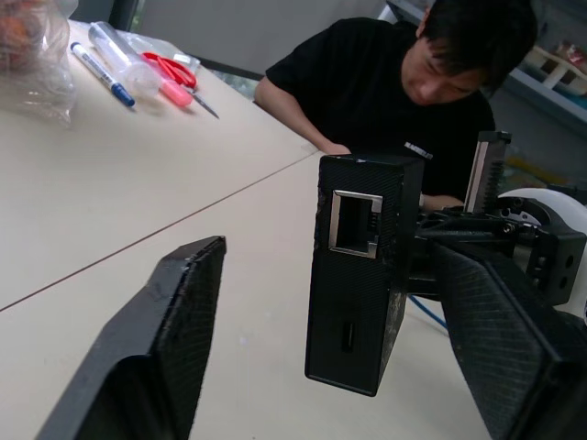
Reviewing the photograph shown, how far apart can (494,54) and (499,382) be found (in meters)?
0.786

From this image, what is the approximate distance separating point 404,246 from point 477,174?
3.51 inches

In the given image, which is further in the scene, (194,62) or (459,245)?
(194,62)

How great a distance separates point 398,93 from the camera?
841 mm

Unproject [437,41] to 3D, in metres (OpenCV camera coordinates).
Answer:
(0.280, -0.352, 0.699)

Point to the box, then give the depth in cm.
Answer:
[359, 275], 9.2 cm

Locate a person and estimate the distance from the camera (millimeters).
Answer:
(393, 82), 838 millimeters

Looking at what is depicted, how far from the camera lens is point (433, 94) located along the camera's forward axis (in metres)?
0.784

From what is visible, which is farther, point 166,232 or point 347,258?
point 166,232

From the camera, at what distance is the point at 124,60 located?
0.418 meters

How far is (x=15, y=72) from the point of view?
0.313m

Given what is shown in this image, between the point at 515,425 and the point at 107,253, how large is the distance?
9.28 inches

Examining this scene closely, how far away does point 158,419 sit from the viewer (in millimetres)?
63

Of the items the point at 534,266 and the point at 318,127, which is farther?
the point at 318,127

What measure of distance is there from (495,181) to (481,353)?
0.115 meters

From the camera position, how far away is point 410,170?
94 mm

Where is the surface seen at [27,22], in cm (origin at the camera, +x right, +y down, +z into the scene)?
(-23.6, -17.8, 31.8)

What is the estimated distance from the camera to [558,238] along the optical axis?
0.437ft

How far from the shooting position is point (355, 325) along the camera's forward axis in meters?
0.096
